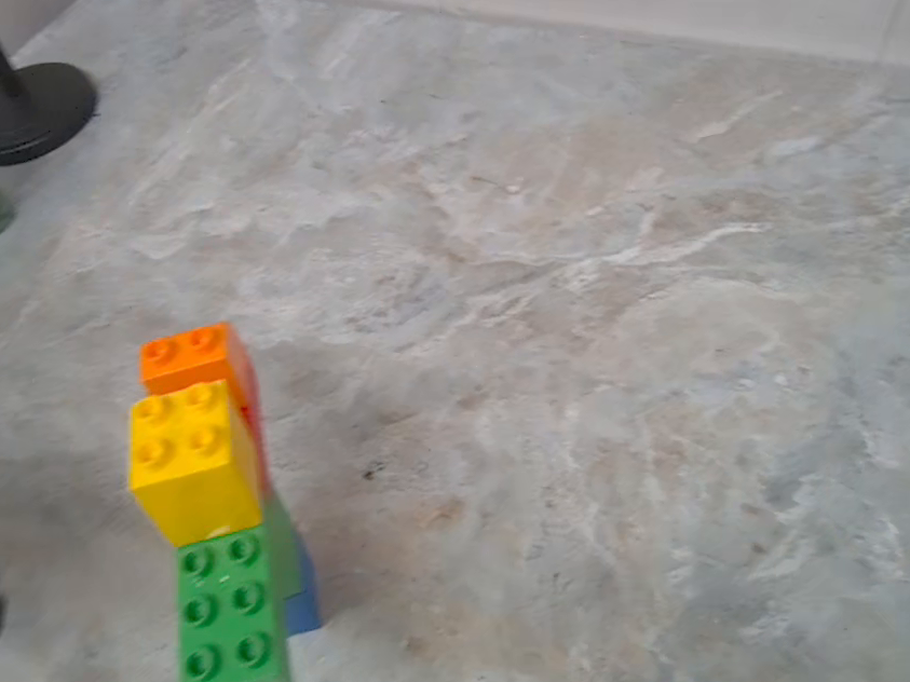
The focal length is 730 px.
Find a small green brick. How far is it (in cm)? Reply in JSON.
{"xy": [228, 594], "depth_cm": 24.1}
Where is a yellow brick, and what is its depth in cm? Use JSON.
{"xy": [191, 446], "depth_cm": 22.7}
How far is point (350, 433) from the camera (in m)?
0.39
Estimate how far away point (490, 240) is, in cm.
45.7
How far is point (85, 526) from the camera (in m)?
0.38
